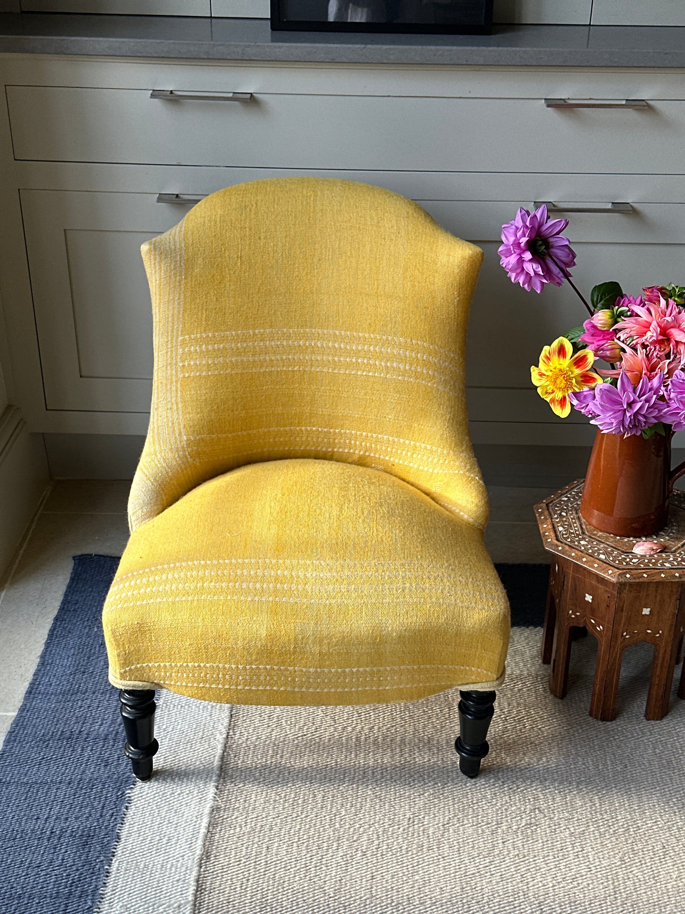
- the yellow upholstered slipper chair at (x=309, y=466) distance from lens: 6.6 feet
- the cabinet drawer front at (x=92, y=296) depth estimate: 8.0 feet
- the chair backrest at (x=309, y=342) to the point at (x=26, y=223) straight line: 2.1 feet
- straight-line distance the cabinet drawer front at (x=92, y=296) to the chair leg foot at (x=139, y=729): 2.8 feet
